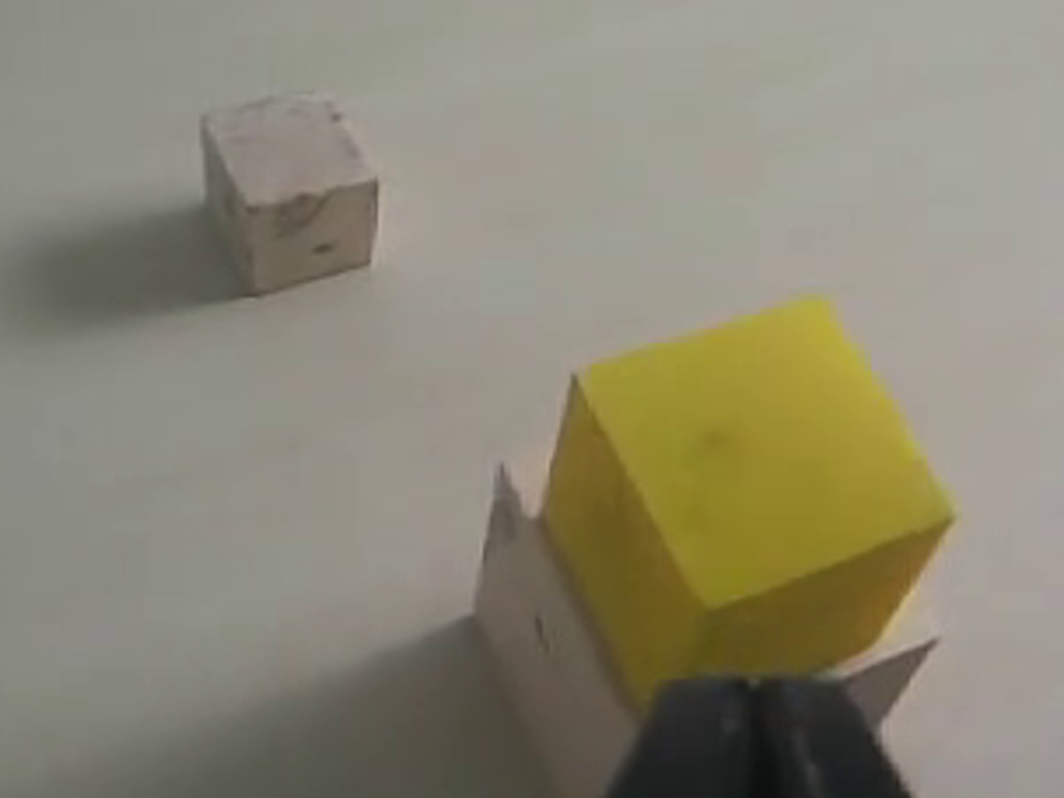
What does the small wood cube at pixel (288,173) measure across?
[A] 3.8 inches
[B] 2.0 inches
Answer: [B] 2.0 inches
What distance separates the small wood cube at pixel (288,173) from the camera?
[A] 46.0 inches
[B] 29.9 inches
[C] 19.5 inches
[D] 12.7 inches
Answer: [C] 19.5 inches
